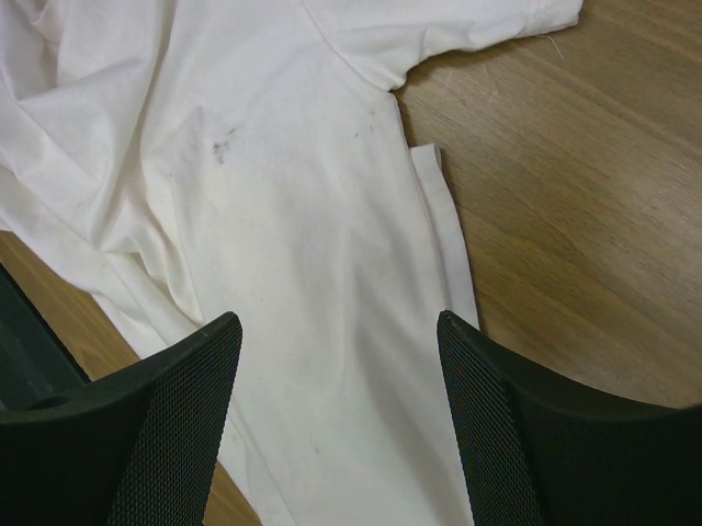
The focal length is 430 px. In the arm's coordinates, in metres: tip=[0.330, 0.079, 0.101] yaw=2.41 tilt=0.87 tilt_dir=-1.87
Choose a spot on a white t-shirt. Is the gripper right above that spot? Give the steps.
White t-shirt: pixel (208, 161)
Where the gripper would land: (409, 290)
Gap right in the picture ≈ -0.122 m
Gap up in the picture ≈ 0.070 m
Picture right, in the arm's axes = (cos(yaw), sin(yaw)) = (cos(2.41), sin(2.41)) = (-0.744, 0.668)
Picture up, in the arm's axes = (-sin(yaw), cos(yaw)) = (-0.668, -0.744)
Move = gap right × picture right + gap up × picture up = -0.122 × (-0.744, 0.668) + 0.070 × (-0.668, -0.744) = (0.044, -0.134) m
New position = tip + move = (0.330, 0.079) + (0.044, -0.134) = (0.374, -0.055) m
Length of the move = √(0.044² + (-0.134)²) = 0.141 m
Lined up (within 0.02 m)? 0.141 ≥ 0.02, so no
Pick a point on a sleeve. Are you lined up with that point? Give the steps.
Sleeve: pixel (384, 37)
Where the gripper would land: (409, 290)
Gap right in the picture ≈ -0.013 m
Gap up in the picture ≈ 0.124 m
Picture right, in the arm's axes = (cos(yaw), sin(yaw)) = (cos(2.41), sin(2.41)) = (-0.744, 0.668)
Picture up, in the arm's axes = (-sin(yaw), cos(yaw)) = (-0.668, -0.744)
Move = gap right × picture right + gap up × picture up = -0.013 × (-0.744, 0.668) + 0.124 × (-0.668, -0.744) = (-0.073, -0.101) m
New position = tip + move = (0.330, 0.079) + (-0.073, -0.101) = (0.257, -0.022) m
Length of the move = √((-0.073)² + (-0.101)²) = 0.125 m
Lined up (within 0.02 m)? 0.125 ≥ 0.02, so no
